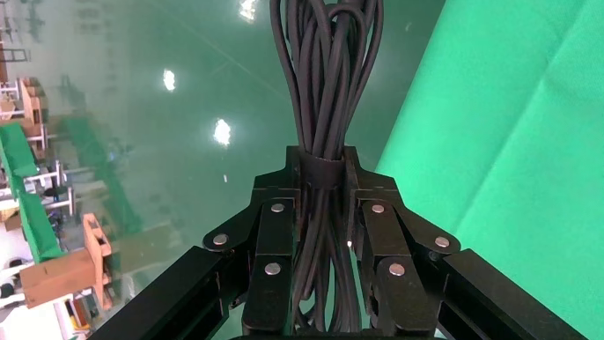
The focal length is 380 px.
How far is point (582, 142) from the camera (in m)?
0.325
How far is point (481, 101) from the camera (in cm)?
37.6
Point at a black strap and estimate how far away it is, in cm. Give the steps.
Pixel: (321, 170)
Edge pixels: (316, 187), (322, 158)
Size in pixels = √((322 - 316)² + (187 - 158)²) = 30 px
Physical size ≈ 1.2 cm
Depth = focal length · physical size / size in pixels = 380 · 1.2 / 30 = 15.2 cm
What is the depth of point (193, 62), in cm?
77.6
